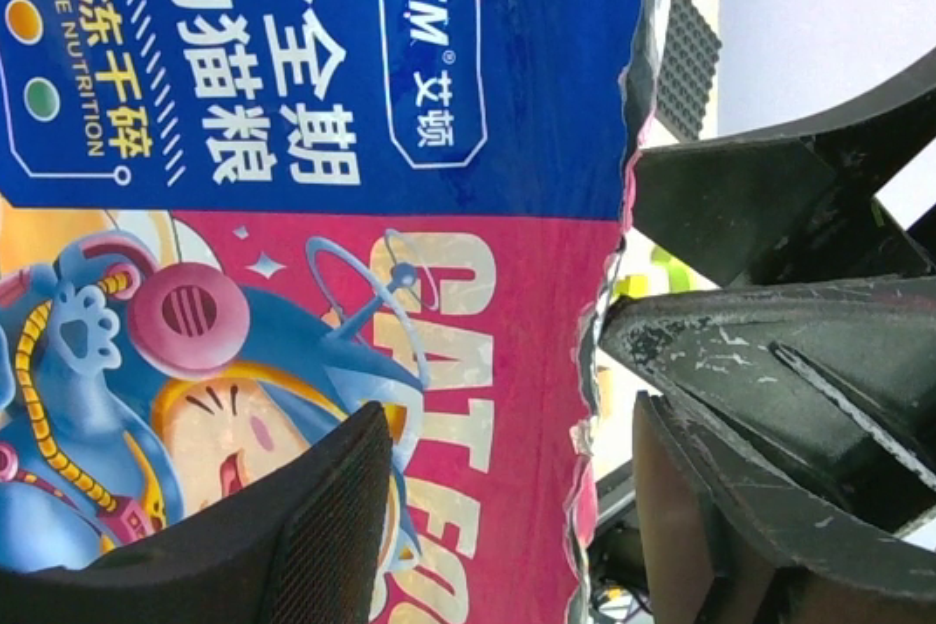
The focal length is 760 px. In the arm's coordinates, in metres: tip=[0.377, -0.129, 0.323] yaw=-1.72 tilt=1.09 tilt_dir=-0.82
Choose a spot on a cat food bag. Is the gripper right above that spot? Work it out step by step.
Cat food bag: pixel (259, 114)
Where the gripper would land: (266, 362)
Gap right in the picture ≈ -0.003 m
Gap up in the picture ≈ 0.066 m
Picture right, in the arm's axes = (cos(yaw), sin(yaw)) = (cos(-1.72), sin(-1.72)) = (-0.149, -0.989)
Picture up, in the arm's axes = (-sin(yaw), cos(yaw)) = (0.989, -0.149)
Move = gap right × picture right + gap up × picture up = -0.003 × (-0.149, -0.989) + 0.066 × (0.989, -0.149) = (0.066, -0.007) m
Target = tip + move = (0.377, -0.129) + (0.066, -0.007) = (0.443, -0.136) m
Distance to move = √(0.066² + (-0.007)²) = 0.066 m
Lined up (within 0.02 m)? 0.066 ≥ 0.02, so no
